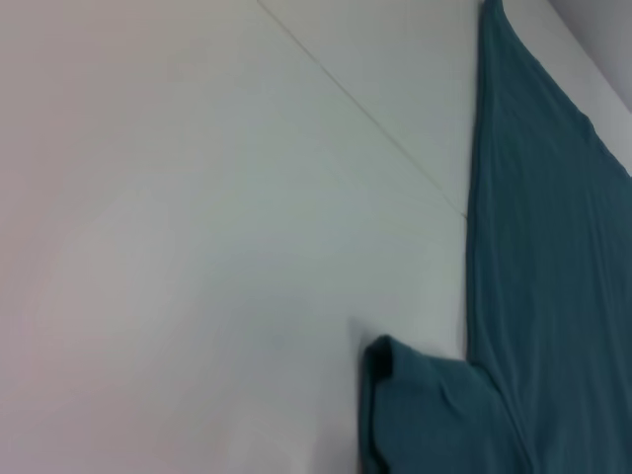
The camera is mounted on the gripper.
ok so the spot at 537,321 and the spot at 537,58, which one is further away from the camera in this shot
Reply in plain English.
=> I think the spot at 537,58.
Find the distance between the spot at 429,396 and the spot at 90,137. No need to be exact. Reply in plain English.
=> Just about 16 cm.
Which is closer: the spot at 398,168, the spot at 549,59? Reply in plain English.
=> It looks like the spot at 398,168 is nearer.
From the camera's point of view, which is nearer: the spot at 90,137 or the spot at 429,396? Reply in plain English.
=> Closer: the spot at 90,137
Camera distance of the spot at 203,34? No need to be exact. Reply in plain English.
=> Roughly 26 cm.
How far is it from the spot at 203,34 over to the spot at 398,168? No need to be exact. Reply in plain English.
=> 13 cm
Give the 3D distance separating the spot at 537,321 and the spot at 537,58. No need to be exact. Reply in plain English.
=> roughly 37 cm
